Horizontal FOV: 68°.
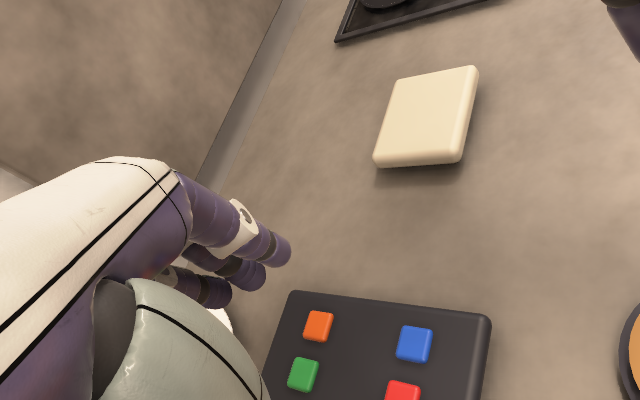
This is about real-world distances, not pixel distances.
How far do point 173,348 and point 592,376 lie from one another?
1.132 ft

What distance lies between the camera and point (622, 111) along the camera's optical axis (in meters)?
0.420

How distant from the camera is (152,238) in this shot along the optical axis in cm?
10.0

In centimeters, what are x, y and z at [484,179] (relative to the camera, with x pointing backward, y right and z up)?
(-46.3, 16.0, 2.0)

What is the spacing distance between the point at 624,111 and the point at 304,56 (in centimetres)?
49.0

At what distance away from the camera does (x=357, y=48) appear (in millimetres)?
704

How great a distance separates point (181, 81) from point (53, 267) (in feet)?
2.453

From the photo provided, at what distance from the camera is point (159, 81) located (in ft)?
2.410

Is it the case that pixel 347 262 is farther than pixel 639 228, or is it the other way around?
pixel 347 262

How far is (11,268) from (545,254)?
15.79 inches

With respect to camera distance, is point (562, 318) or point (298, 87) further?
point (298, 87)

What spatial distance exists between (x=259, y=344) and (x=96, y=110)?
1.303 feet

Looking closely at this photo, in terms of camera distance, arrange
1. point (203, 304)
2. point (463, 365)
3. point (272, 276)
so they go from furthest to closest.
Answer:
point (272, 276)
point (463, 365)
point (203, 304)

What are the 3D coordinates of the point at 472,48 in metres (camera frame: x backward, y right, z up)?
(-0.567, 0.182, 0.181)

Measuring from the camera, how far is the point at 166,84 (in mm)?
744

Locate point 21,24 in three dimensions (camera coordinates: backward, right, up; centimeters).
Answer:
(-58.6, -36.8, 21.6)

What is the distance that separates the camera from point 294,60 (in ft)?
2.591

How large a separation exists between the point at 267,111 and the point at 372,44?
0.629 feet

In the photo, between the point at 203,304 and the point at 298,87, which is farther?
the point at 298,87

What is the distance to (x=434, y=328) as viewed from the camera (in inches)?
15.11

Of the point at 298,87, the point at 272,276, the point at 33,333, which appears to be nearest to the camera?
the point at 33,333

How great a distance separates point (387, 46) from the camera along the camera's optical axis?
0.665 metres

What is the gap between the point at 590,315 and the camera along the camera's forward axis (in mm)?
351
